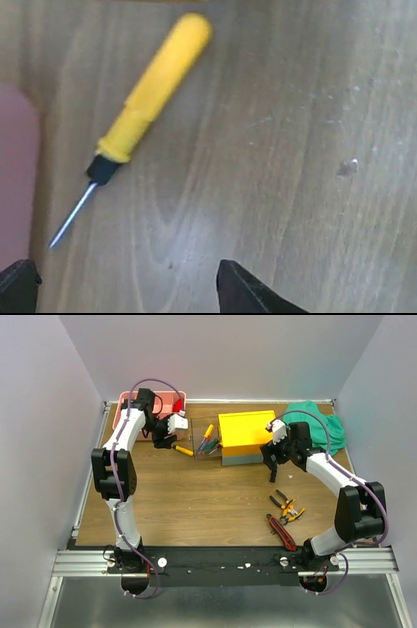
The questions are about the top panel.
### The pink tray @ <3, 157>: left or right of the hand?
Left

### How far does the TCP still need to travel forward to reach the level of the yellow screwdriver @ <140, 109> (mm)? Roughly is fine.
111 mm

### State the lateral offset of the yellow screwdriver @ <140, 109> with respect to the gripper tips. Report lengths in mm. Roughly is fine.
Right: 4 mm

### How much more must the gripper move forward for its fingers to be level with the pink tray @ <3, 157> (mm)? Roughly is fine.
77 mm

